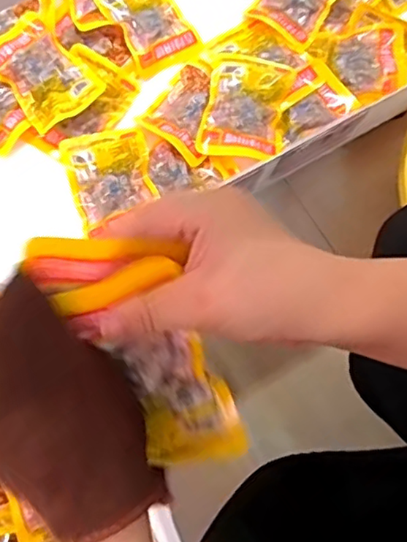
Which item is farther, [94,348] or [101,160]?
[101,160]

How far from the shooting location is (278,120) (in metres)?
0.591

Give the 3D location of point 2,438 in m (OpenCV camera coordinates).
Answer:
(-0.088, 0.073, 0.260)

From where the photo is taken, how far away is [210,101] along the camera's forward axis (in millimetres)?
575

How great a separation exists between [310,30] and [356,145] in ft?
0.550

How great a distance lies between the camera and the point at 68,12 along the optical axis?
57.6 cm

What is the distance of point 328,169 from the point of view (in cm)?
71.5

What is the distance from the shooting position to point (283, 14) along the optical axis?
614 mm

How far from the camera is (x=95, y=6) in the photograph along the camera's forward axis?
57.2 centimetres

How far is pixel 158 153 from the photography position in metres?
0.563

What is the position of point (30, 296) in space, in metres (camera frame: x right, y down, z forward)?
(-0.081, 0.012, 0.270)

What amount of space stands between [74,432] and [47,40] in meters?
0.424

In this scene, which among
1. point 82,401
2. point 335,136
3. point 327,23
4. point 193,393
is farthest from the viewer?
point 327,23

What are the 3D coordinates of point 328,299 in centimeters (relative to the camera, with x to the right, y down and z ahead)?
(5.6, 1.2, 27.9)

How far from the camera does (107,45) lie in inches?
23.07

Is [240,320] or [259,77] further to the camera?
[259,77]

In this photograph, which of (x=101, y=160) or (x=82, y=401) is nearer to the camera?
(x=82, y=401)

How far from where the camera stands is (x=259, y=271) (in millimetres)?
274

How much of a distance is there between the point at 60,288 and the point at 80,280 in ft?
0.034

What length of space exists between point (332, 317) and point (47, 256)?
0.449ft

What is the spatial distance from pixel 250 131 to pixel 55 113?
19.3cm

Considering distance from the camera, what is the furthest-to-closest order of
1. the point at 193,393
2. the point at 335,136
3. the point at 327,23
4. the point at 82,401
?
the point at 327,23 > the point at 335,136 > the point at 193,393 > the point at 82,401

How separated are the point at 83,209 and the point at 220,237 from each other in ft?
1.014
